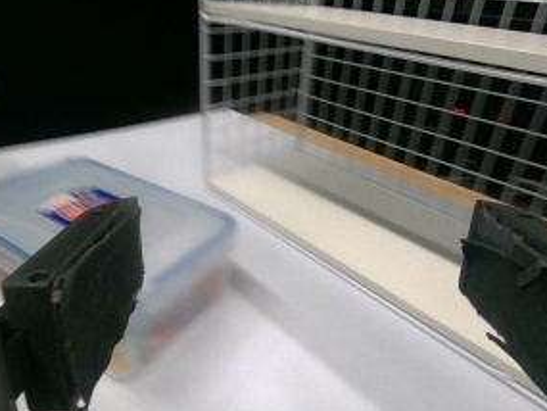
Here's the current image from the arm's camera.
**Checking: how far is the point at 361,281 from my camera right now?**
34.7 centimeters or so.

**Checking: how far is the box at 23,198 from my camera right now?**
31.1 centimeters or so.

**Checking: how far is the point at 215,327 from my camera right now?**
30.0 centimeters or so.

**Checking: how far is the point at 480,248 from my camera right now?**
8.9 centimeters or so.

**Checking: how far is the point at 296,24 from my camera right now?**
31.8 centimeters or so.

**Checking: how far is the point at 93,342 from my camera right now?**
7.2 centimeters or so.

